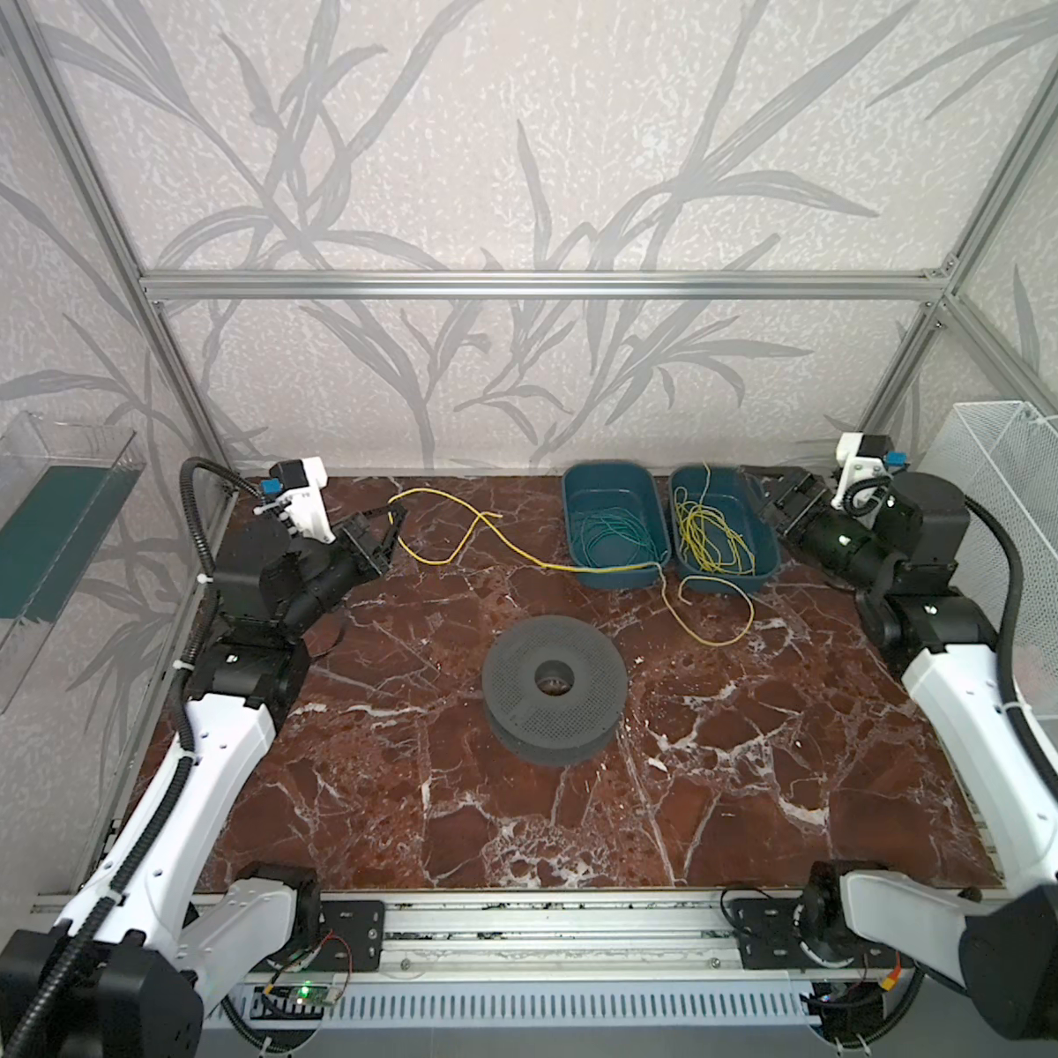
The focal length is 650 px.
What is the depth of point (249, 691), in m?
0.531
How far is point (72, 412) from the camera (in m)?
0.854
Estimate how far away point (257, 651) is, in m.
0.568
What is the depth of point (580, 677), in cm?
90.2
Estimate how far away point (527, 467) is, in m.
1.277
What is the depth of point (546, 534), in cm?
115.5
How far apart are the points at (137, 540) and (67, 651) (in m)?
0.214
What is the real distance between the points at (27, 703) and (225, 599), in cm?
42.7
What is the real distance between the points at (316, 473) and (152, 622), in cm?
56.6
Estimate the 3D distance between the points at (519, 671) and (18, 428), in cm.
69.0
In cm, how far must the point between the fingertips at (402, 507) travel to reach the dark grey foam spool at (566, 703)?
35.5
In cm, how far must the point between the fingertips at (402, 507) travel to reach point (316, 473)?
10.7
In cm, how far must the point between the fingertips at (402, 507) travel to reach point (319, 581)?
14.4
